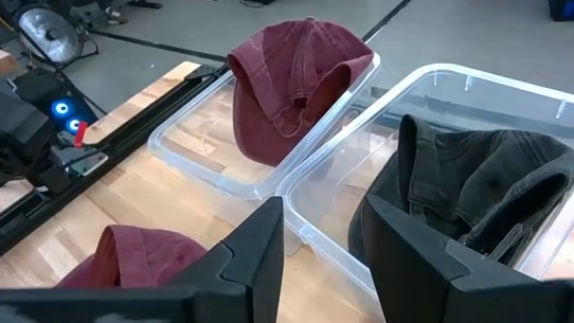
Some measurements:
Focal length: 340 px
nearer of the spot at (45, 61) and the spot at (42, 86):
The spot at (42, 86).
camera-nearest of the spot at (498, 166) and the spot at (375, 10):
The spot at (498, 166).
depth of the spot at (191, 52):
10.1 feet.
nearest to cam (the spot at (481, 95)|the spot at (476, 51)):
The spot at (481, 95).
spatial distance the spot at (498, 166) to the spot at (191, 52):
10.2 feet.
